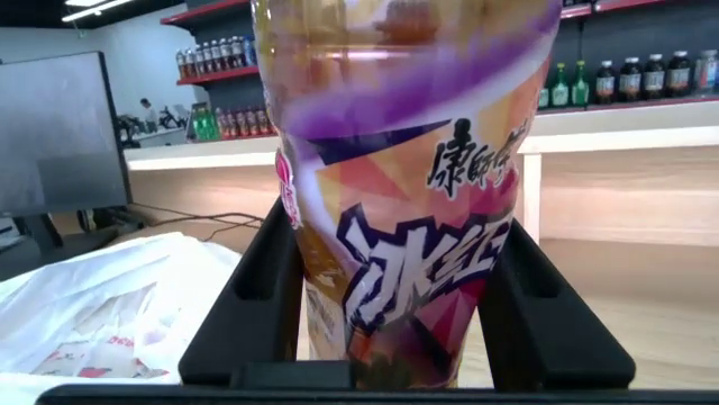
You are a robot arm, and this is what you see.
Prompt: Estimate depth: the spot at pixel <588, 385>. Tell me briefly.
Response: 0.065 m from the camera.

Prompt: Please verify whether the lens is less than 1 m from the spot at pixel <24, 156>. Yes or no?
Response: yes

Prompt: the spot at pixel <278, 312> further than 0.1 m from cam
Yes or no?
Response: no

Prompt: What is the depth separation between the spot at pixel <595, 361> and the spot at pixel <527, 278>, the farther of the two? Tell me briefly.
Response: Just about 0.022 m.

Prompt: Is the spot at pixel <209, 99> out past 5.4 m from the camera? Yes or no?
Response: no

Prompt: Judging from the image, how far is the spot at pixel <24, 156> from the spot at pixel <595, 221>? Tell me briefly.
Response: Roughly 0.992 m.

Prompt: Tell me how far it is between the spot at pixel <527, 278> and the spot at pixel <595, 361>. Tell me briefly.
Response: Approximately 0.025 m.

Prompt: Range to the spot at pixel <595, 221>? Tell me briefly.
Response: Maybe 0.506 m.

